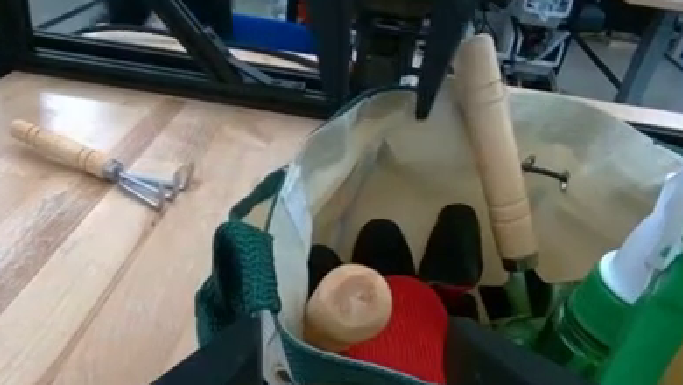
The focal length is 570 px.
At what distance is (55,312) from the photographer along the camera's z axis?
11.06 inches

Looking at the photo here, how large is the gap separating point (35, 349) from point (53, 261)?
0.069 meters

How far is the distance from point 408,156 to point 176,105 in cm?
34.3

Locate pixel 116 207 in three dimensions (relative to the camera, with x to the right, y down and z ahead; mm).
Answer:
(-151, 10, 370)

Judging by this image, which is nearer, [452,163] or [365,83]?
[452,163]

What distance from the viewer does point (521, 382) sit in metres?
0.077

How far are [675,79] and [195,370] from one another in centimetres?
411.4

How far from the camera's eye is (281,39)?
2.276 m

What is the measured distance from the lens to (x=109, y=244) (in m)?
0.336

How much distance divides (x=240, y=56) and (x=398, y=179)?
0.459 metres

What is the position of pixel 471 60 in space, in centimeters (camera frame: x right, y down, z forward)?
(4.8, -4.9, 22.1)

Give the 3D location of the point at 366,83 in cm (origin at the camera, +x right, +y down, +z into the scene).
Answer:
(2.1, -9.8, 52.9)

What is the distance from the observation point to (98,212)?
363 mm

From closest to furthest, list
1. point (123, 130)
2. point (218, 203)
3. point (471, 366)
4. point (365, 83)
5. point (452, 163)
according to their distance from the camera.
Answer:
point (471, 366) → point (452, 163) → point (218, 203) → point (123, 130) → point (365, 83)

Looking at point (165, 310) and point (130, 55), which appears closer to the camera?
point (165, 310)

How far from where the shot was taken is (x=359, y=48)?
0.526 m

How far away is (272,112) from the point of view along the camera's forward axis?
53.3cm

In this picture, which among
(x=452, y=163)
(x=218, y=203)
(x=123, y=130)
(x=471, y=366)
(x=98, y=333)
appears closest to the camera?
(x=471, y=366)

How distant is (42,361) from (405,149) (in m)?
0.194

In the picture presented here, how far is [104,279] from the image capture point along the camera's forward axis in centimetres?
30.9

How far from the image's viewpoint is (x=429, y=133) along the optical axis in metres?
0.230

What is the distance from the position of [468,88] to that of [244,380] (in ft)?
0.546

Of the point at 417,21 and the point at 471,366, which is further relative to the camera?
the point at 417,21
